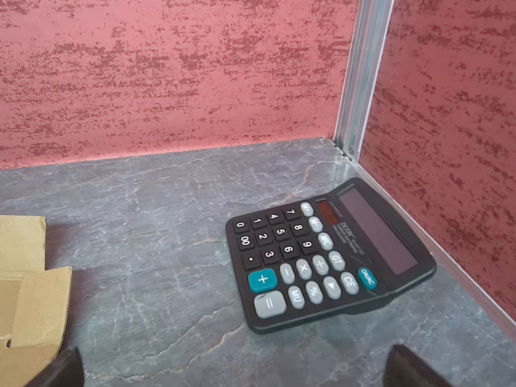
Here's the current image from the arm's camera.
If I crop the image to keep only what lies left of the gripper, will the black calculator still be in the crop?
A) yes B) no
B)
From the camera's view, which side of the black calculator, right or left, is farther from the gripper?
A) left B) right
B)
